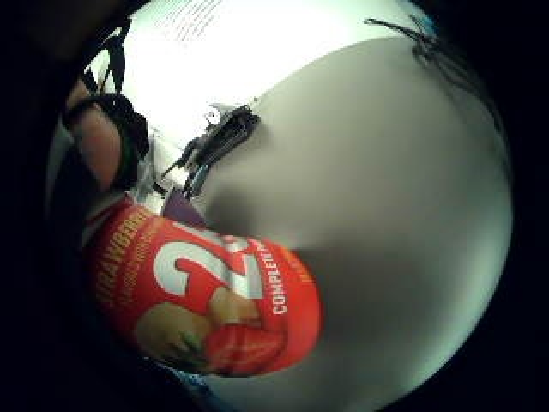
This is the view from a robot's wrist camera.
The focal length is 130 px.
Operator: Distance of point 368,117 from the lens?
Robot: about 0.081 meters
Operator: What is the Euclidean distance between point 368,218 and point 258,157?
Robot: about 0.141 meters
Operator: Depth of point 285,155 minus depth of point 338,146?
Robot: about 0.035 meters
Operator: Which is more close to camera, point 301,138 or point 368,218?
Robot: point 368,218
Operator: From where this photo was taken, how far away is point 258,157?
Robot: about 0.162 meters
Operator: Report the depth value at point 354,199.
Robot: about 0.070 meters
